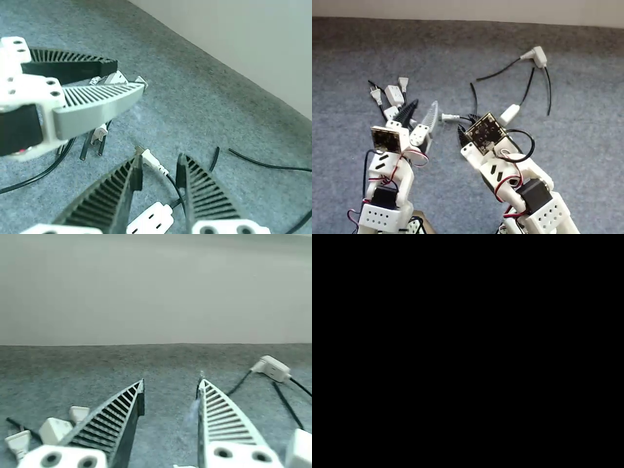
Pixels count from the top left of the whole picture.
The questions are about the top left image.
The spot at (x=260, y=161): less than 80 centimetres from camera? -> yes
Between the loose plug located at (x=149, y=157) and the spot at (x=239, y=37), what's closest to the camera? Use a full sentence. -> Of the loose plug located at (x=149, y=157) and the spot at (x=239, y=37), nearest the camera position is the loose plug located at (x=149, y=157).
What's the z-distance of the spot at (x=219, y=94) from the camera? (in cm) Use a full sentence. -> Relative to the camera, the spot at (x=219, y=94) sits at a depth of 40.6 centimetres.
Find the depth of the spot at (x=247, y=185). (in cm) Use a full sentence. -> The distance between the lens and the spot at (x=247, y=185) is 29.8 centimetres.
